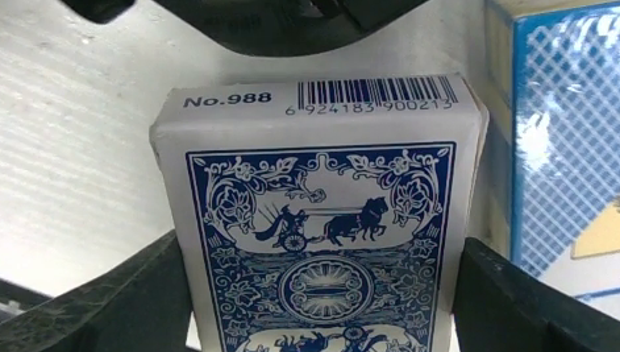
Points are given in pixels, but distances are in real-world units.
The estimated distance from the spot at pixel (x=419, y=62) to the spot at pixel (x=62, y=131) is 9.5 cm.
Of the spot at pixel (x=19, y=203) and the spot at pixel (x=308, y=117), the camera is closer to the spot at pixel (x=308, y=117).
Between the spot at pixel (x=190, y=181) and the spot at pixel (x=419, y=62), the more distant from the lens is the spot at pixel (x=419, y=62).
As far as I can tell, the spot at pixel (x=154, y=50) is 14.1 cm from the camera.
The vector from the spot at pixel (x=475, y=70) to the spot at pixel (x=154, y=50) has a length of 8.1 cm.
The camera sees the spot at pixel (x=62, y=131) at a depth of 15.3 cm.
